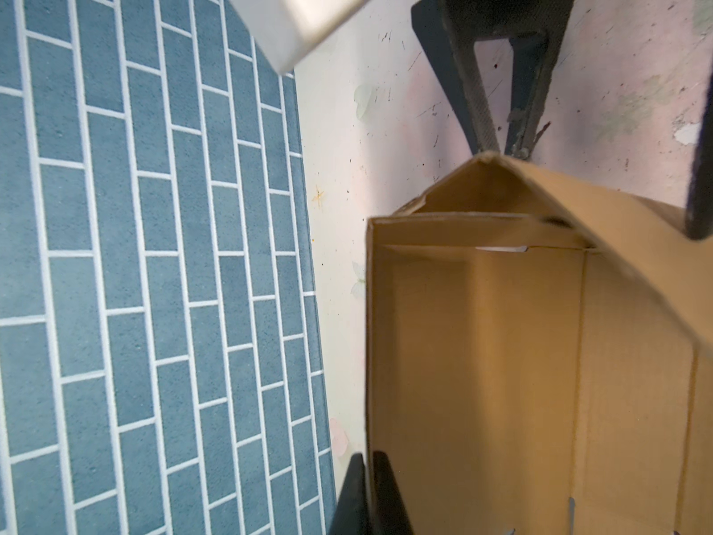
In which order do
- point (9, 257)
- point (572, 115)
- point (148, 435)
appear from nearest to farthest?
point (572, 115)
point (9, 257)
point (148, 435)

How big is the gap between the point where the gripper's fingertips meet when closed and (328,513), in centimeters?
50.7

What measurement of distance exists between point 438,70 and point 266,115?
440 mm

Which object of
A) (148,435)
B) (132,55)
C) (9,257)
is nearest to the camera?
(9,257)

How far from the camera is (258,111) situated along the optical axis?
0.492m

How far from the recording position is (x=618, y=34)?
7.04 inches

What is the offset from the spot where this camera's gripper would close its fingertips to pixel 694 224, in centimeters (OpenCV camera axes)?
(8.8, -6.9, -1.2)

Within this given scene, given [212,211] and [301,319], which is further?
[301,319]

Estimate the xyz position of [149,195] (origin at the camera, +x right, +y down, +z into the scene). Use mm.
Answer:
(-257, -81, 391)

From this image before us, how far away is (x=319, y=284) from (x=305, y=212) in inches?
5.03

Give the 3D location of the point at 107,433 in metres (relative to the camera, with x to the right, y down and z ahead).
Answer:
(-0.280, 0.174, 0.334)

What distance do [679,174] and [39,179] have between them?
1.760 feet

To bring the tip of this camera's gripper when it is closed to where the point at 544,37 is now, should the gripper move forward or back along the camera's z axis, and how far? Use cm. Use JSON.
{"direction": "forward", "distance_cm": 4.0}

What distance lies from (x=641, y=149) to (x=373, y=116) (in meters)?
0.252

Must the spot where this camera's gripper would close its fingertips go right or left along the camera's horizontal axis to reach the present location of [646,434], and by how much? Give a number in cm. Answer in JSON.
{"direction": "right", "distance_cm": 15.9}

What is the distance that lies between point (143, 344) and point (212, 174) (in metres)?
0.225

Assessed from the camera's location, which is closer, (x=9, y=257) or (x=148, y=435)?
(x=9, y=257)

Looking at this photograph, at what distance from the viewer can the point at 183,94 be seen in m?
0.430

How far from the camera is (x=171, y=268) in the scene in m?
0.393

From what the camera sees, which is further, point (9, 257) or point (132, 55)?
point (132, 55)

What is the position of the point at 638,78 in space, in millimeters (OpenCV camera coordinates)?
(158, -98, 171)

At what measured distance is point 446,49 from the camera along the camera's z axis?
116mm

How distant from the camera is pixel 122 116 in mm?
387

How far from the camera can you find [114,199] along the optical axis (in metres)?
0.370

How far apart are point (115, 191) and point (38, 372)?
0.198 meters

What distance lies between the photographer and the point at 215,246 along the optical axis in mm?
428

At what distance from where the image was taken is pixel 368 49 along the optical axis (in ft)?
1.169
